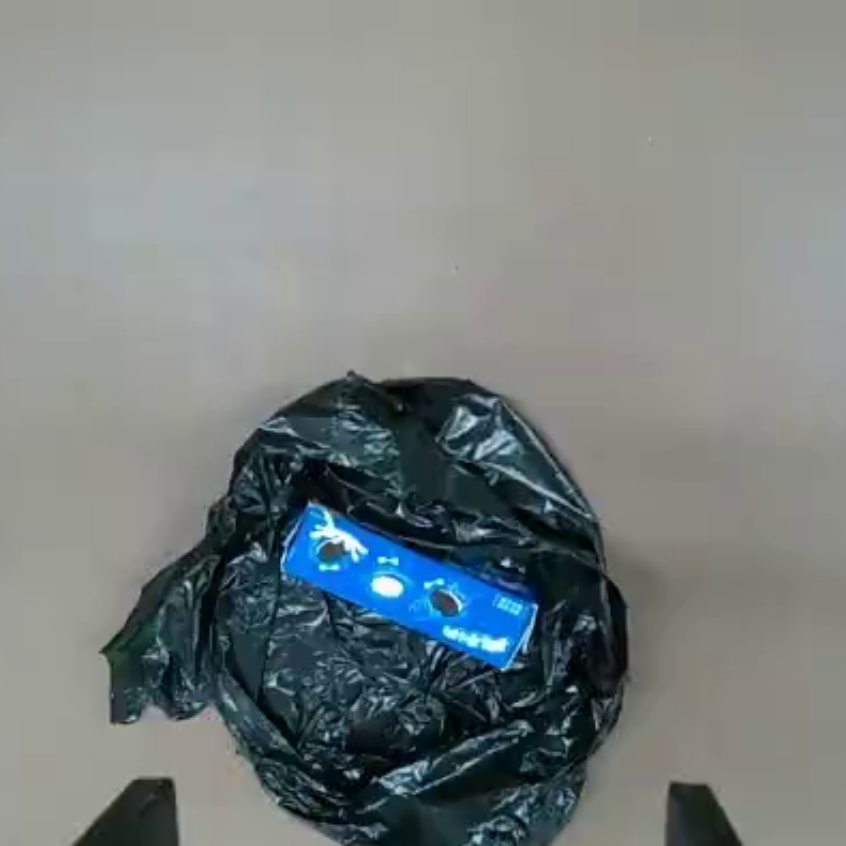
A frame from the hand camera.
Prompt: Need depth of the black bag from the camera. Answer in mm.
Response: Approximately 655 millimeters

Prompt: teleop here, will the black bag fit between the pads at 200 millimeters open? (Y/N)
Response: N

